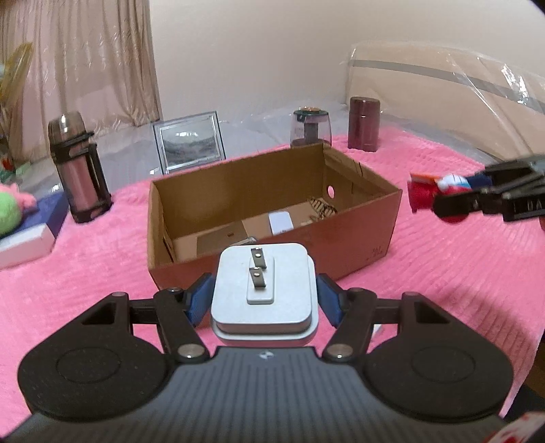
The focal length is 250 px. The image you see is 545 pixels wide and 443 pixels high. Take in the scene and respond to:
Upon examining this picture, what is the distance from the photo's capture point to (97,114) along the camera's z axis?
5.078ft

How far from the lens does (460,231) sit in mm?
412

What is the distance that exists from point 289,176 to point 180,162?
437 millimetres

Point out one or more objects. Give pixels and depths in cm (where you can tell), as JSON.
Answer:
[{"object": "open cardboard box", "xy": [361, 218], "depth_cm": 30.0}, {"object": "steel thermos", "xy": [80, 170], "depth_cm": 50.0}, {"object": "maroon canister", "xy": [363, 124], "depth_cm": 77.2}, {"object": "white block", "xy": [281, 222], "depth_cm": 45.5}, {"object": "dark glass jar", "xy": [310, 128]}, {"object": "white square plug adapter", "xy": [264, 290], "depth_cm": 12.9}]

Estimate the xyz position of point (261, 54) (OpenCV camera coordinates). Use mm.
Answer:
(-26, -907, 1217)

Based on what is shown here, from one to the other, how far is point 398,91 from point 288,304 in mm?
1516

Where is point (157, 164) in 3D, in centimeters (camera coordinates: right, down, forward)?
(-38.1, -18.1, 82.1)

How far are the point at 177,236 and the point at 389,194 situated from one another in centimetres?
37.1

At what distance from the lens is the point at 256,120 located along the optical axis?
4.011 ft

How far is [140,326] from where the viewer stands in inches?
11.96

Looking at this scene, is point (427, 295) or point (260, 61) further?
point (260, 61)

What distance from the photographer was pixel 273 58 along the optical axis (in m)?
1.258

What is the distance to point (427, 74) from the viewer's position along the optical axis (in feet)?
3.227

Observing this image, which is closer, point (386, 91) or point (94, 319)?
point (94, 319)

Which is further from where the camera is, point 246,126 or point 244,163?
point 246,126

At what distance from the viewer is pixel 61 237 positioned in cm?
48.6

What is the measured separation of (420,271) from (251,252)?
0.327 meters

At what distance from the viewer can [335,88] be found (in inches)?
59.69
